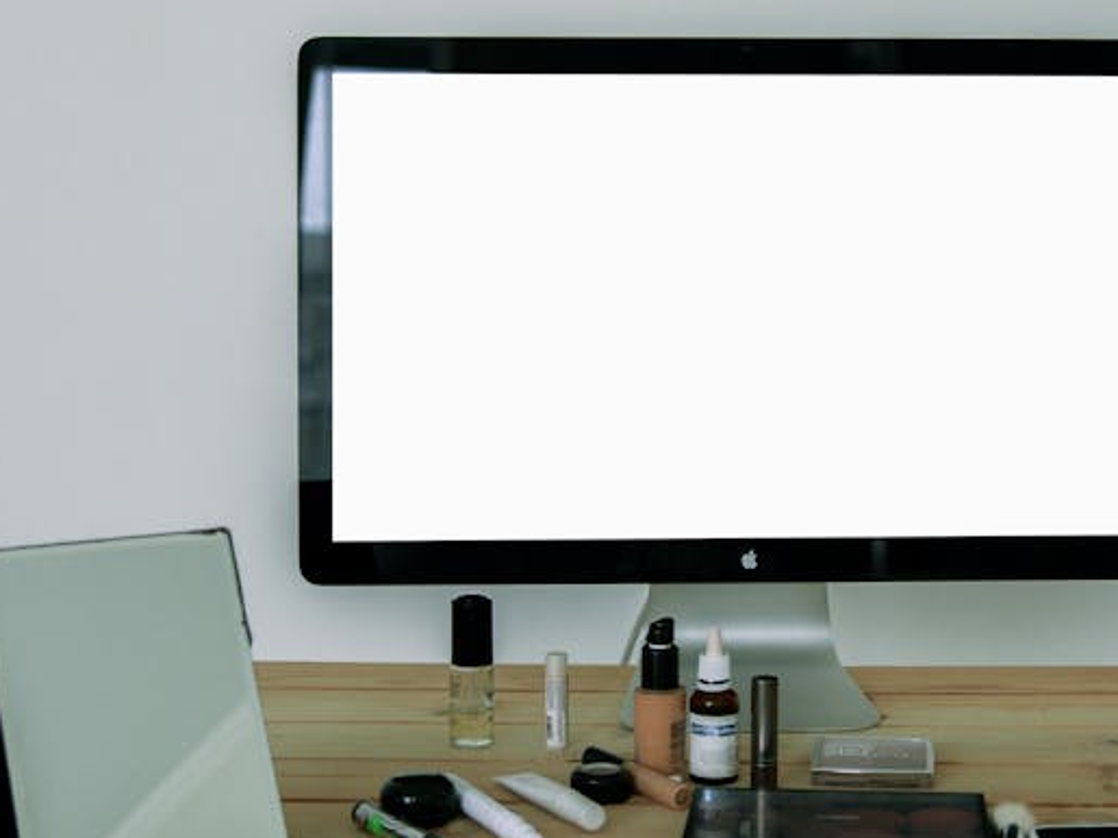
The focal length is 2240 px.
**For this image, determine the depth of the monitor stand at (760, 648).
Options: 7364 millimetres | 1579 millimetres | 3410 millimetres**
1579 millimetres

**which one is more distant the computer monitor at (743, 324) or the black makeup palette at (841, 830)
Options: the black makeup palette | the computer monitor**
the computer monitor

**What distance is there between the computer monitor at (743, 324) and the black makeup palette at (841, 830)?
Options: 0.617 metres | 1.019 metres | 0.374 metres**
0.374 metres

